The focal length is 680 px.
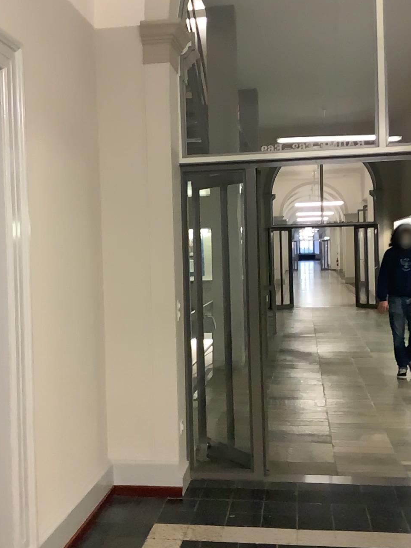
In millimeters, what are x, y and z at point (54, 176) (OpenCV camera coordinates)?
(-790, -513, 3537)

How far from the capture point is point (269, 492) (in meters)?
4.34

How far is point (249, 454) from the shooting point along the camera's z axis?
15.5 ft

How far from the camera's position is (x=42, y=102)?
3.37 metres

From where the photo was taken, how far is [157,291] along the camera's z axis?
14.2 ft

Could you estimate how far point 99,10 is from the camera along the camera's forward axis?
437 cm

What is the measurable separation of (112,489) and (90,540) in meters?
0.74

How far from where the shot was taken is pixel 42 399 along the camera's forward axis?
3312mm

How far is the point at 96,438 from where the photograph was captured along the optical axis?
4.34 metres

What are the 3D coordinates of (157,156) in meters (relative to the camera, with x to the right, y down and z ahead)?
(-0.31, -0.74, 4.29)

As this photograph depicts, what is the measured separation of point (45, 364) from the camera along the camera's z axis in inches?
132

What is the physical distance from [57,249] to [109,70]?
1.46 metres

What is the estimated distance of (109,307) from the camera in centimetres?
443

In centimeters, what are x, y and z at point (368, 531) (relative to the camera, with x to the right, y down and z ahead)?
(87, 138, 373)
